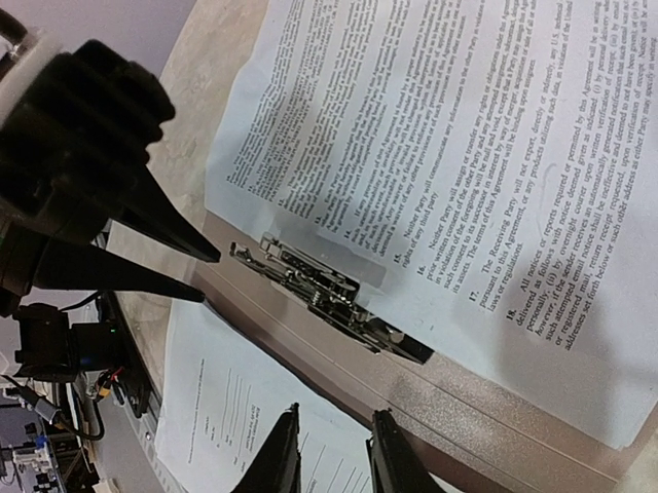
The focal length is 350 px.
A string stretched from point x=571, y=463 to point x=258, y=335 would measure 19.4 centimeters.
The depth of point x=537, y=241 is 12.3 centimeters.
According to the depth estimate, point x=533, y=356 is 12.0 centimeters from the camera.
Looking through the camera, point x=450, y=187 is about 14.9 centimeters away.
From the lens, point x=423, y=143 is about 16.0 centimeters away.
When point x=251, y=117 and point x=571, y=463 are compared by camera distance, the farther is point x=251, y=117.
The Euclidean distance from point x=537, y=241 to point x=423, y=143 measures 7.1 centimeters.
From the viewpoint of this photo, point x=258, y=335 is 22.5 centimeters away.
